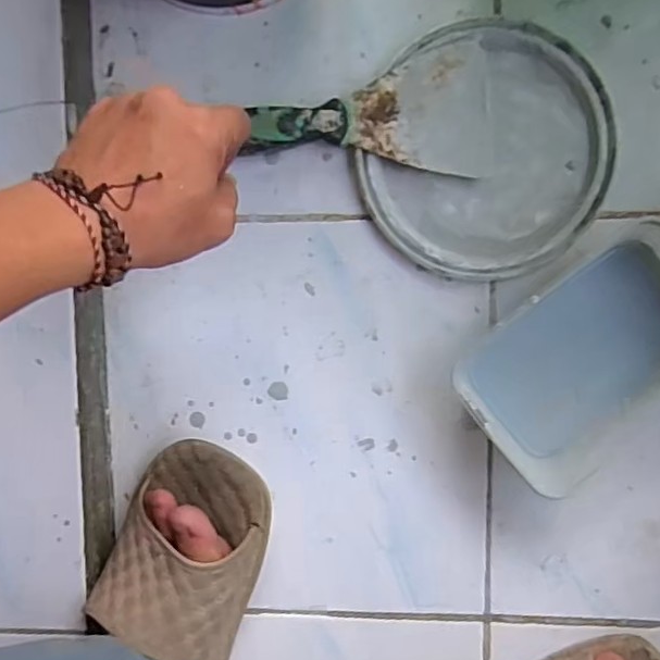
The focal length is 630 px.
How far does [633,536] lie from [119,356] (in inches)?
15.87

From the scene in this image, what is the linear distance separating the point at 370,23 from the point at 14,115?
0.26 meters

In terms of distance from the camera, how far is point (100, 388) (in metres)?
0.47

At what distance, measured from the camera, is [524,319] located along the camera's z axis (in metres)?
0.44

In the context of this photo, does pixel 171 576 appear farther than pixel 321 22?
No

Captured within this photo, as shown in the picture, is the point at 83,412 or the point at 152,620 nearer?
the point at 152,620

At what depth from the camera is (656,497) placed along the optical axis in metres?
0.45

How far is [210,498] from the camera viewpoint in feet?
1.45

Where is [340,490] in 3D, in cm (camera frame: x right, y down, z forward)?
(0.8, 12.2, 47.1)

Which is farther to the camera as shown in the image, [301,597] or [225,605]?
[301,597]

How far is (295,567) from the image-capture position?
47.6cm

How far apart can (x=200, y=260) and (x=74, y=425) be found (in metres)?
0.15

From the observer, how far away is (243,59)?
459 millimetres

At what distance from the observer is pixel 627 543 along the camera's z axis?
0.45 m

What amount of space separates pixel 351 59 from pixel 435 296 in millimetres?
182

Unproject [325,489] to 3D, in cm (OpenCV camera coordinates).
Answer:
(-0.3, 12.1, 47.1)

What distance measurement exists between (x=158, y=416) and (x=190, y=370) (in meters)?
0.04

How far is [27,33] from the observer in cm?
44.0

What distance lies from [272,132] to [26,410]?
0.27m

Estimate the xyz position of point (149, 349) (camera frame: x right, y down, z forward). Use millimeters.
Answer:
(-137, 15, 474)

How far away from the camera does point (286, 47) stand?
456 millimetres
